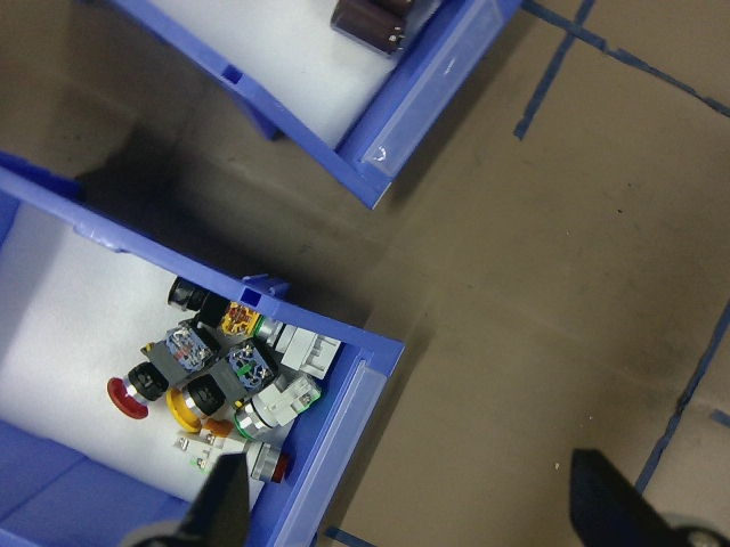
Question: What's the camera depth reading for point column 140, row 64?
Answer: approximately 38.3 cm

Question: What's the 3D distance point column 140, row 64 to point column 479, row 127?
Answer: approximately 25.3 cm

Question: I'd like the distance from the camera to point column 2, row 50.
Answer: approximately 37.7 cm

